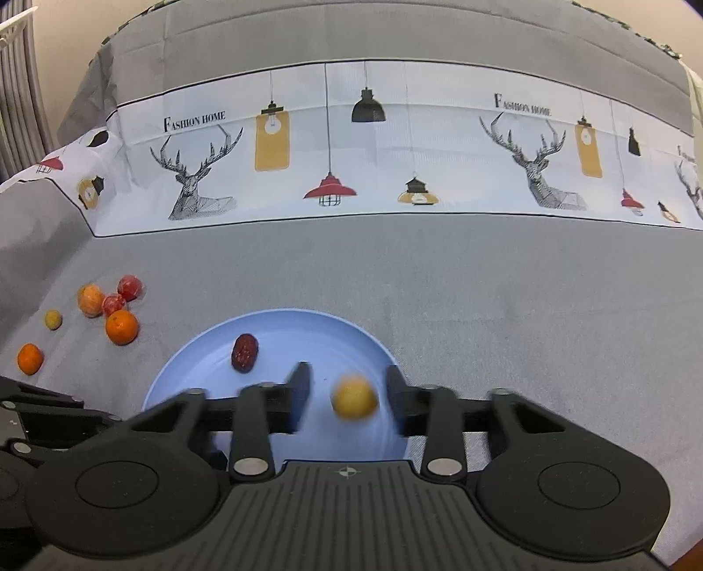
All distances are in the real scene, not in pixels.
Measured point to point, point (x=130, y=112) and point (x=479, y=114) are 68 centimetres apart.
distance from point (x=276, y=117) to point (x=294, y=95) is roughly 5 centimetres
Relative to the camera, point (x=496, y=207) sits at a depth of 48 centimetres.
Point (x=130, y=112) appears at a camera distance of 48 centimetres.
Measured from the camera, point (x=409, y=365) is 27 centimetres away.
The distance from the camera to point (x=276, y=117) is 51 centimetres.
